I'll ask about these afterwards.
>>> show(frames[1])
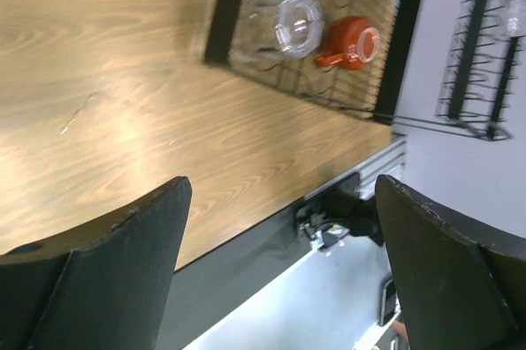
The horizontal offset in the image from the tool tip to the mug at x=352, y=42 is 10.0 cm right.
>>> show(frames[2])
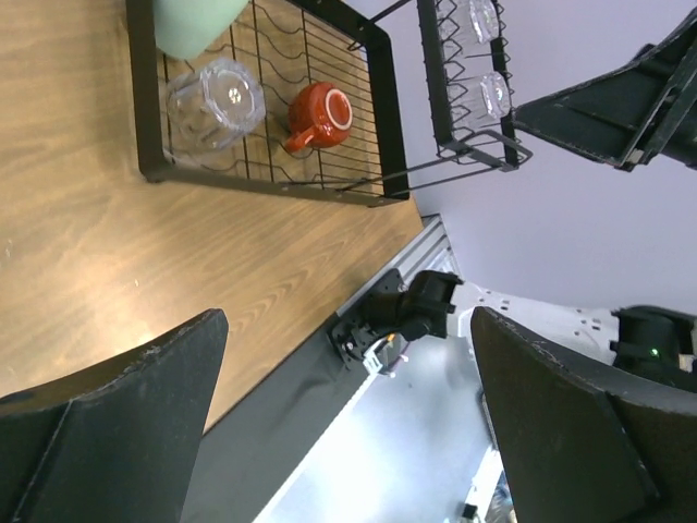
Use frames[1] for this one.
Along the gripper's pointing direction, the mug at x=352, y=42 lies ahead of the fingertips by 34.8 cm.
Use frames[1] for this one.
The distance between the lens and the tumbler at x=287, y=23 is 36.1 cm.
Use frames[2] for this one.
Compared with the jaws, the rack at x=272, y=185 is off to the left.
